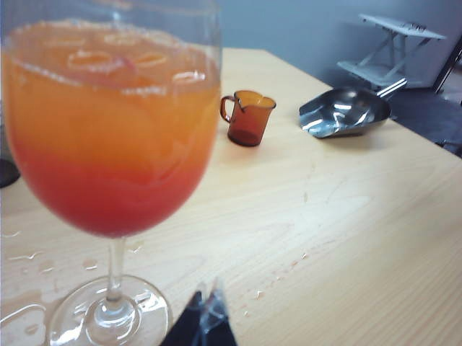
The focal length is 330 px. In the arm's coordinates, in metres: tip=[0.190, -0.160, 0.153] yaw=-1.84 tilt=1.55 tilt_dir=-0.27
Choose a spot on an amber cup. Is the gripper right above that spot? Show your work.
Amber cup: pixel (247, 117)
Where the gripper would land: below the image
Error right in the image ≈ 0.031 m
Error up in the image ≈ 0.343 m
Image right, in the arm's axes = (cos(yaw), sin(yaw)) = (cos(-1.84), sin(-1.84)) = (-0.266, -0.964)
Image up, in the arm's axes = (-sin(yaw), cos(yaw)) = (0.964, -0.266)
Move = error right × image right + error up × image up = 0.031 × (-0.266, -0.964) + 0.343 × (0.964, -0.266) = (0.322, -0.121) m
Goal = tip + move = (0.190, -0.160) + (0.322, -0.121) = (0.512, -0.281) m
Length of the move = √(0.322² + (-0.121)²) = 0.344 m
Lined up (within 0.02 m)? 0.344 ≥ 0.02, so no
